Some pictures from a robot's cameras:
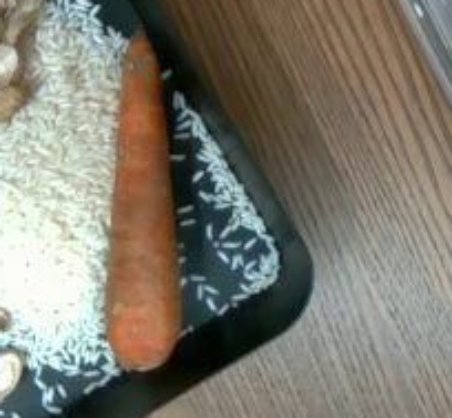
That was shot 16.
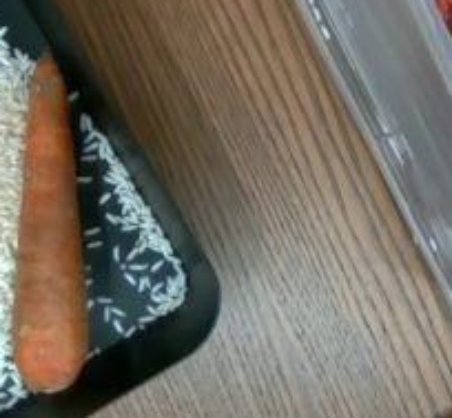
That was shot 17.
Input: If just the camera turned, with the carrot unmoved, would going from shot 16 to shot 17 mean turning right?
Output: Yes.
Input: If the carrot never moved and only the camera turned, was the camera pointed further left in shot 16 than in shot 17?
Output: Yes.
